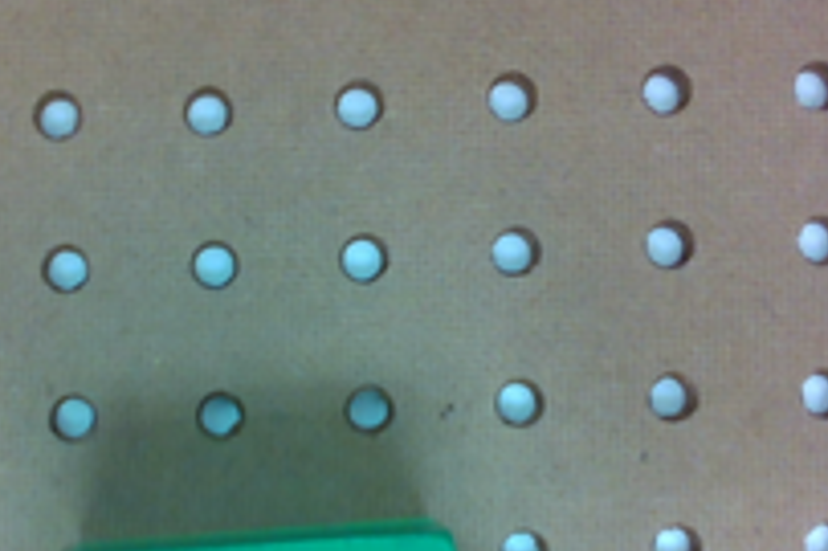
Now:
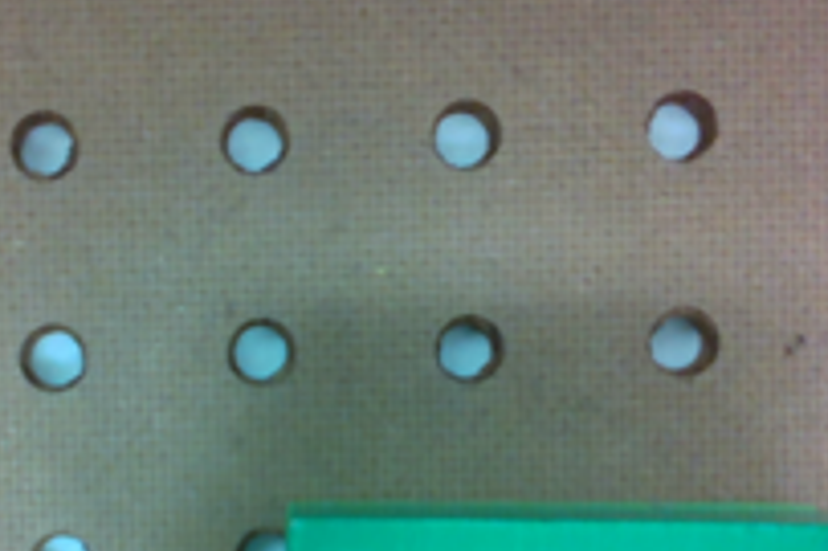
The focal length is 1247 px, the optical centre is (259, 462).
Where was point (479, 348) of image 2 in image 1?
[230, 413]
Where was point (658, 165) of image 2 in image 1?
[348, 286]
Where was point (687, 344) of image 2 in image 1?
[377, 410]
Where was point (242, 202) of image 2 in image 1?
[58, 312]
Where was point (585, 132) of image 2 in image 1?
[297, 263]
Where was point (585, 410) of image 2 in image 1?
[303, 458]
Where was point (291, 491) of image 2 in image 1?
[96, 518]
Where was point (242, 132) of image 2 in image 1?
[59, 262]
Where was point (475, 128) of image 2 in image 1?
[223, 258]
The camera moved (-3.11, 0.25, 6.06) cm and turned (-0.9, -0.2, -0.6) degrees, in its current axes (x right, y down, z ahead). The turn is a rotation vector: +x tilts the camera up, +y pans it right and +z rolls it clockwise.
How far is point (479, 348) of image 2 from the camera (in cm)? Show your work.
Same point in image 1: (230, 413)
Lens distortion: small
With the camera's turn undone = (230, 413) rotated by (0.9, 0.2, 0.6) degrees = (235, 393)
Disparity in x = 235 - 479 = -244 px
Pixels from centre = 235 - 259 = -24 px
Depth = (focal length × move right - pixels from centre × move ahead) / disparity = (1247 × (-3.11) - (-24) × 6.06) / (-244) = (-3878.17 - (-145.44)) / (-244) = -3732.73 / (-244) = 15.3 cm
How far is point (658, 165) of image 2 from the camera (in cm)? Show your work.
Same point in image 1: (348, 286)
Lens distortion: small
With the camera's turn undone = (348, 286) rotated by (0.9, 0.2, 0.6) degrees = (355, 267)
Disparity in x = 355 - 658 = -303 px
Pixels from centre = 355 - 259 = 96 px
Depth = (focal length × move right - pixels from centre × move ahead) / disparity = (1247 × (-3.11) - 96 × 6.06) / (-303) = (-3878.17 - 581.76) / (-303) = -4459.93 / (-303) = 14.7 cm
